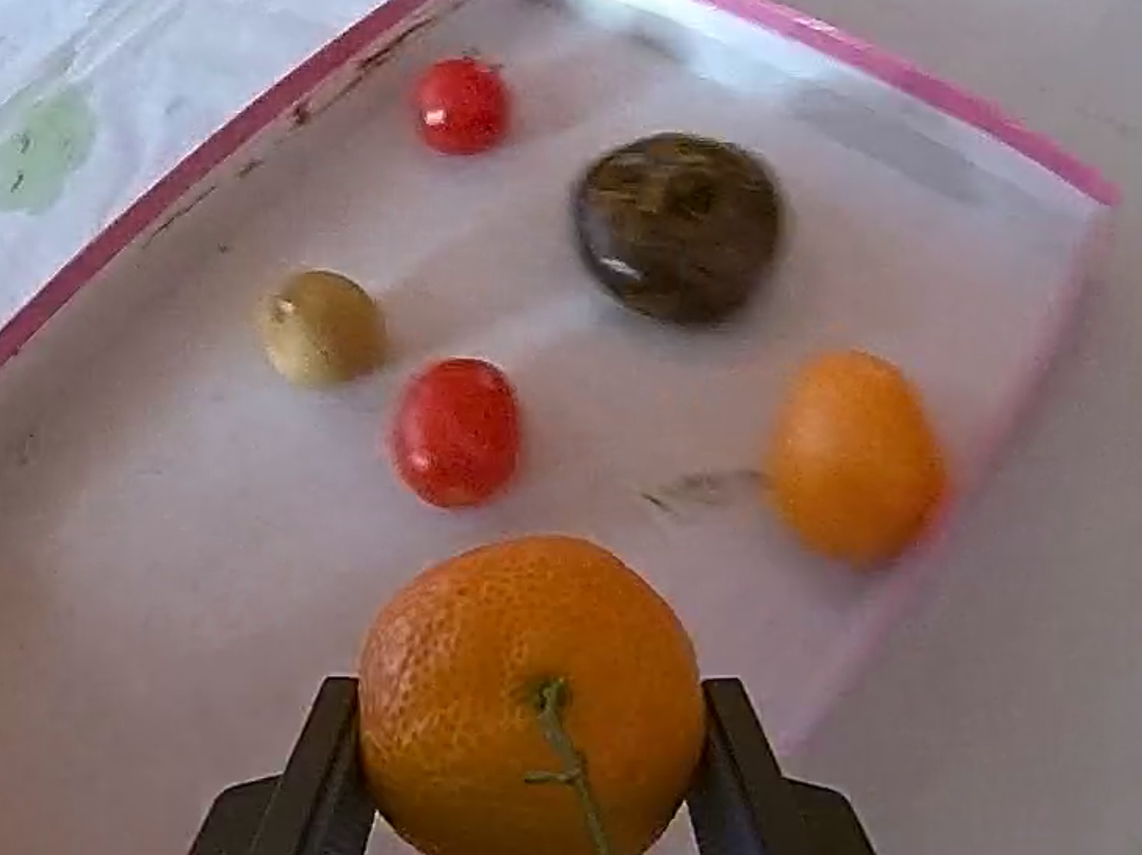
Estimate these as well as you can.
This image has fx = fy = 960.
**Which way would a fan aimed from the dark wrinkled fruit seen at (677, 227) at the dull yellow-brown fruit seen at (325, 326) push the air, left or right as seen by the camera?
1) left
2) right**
1)

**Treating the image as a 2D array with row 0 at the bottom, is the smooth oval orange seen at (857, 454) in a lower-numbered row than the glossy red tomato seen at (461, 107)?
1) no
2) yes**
2)

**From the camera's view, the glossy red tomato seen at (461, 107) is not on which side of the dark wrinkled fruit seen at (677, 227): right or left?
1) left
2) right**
2)

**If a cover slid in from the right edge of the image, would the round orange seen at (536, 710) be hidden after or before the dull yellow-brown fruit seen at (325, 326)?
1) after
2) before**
2)

